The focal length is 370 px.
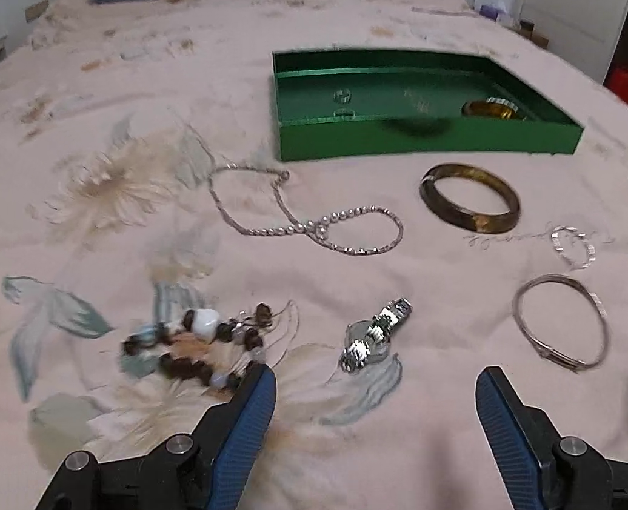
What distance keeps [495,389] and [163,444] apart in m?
0.09

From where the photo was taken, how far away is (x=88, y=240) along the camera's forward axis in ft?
0.74

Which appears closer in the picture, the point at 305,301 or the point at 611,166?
the point at 305,301

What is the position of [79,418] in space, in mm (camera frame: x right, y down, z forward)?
(-119, 76, 144)

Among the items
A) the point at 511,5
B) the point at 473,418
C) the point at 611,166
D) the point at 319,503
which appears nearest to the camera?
the point at 319,503

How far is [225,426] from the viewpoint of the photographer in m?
0.08

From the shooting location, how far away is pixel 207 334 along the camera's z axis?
0.18m

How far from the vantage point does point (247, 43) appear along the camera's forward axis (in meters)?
0.54

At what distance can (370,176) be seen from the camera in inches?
10.65

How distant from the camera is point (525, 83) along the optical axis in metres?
0.37

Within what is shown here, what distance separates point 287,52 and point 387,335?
379 mm

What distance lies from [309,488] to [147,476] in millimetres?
86

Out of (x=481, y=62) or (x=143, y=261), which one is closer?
(x=143, y=261)

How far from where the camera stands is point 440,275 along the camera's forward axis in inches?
8.09

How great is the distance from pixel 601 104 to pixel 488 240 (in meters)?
0.46

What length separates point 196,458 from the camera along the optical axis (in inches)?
2.88

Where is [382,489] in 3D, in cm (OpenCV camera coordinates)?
(2.4, 9.4, 12.7)

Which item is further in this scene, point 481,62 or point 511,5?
point 511,5

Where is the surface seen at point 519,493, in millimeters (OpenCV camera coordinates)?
(46, 56, 64)

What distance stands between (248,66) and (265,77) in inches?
2.29

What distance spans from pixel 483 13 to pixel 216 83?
61.39 inches

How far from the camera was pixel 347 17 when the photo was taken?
0.70 metres

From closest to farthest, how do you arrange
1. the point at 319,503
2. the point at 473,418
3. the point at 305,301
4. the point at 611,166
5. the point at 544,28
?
the point at 319,503, the point at 473,418, the point at 305,301, the point at 611,166, the point at 544,28
